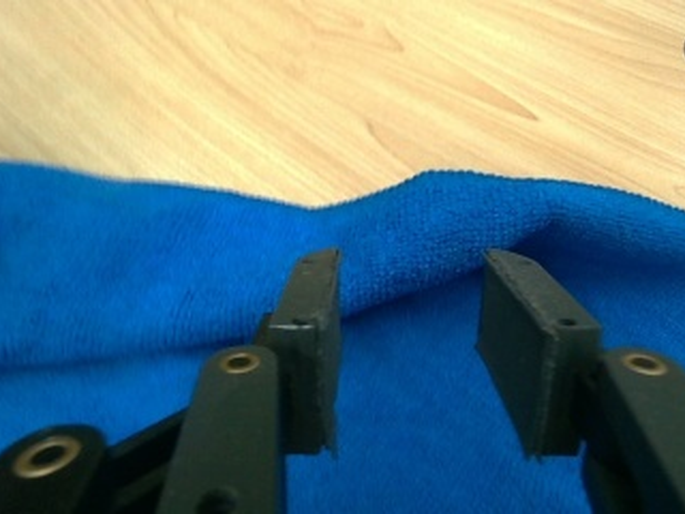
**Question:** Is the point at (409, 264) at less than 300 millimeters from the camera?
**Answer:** yes

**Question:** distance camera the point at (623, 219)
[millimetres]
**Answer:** 131

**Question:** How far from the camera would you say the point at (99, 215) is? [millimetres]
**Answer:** 156

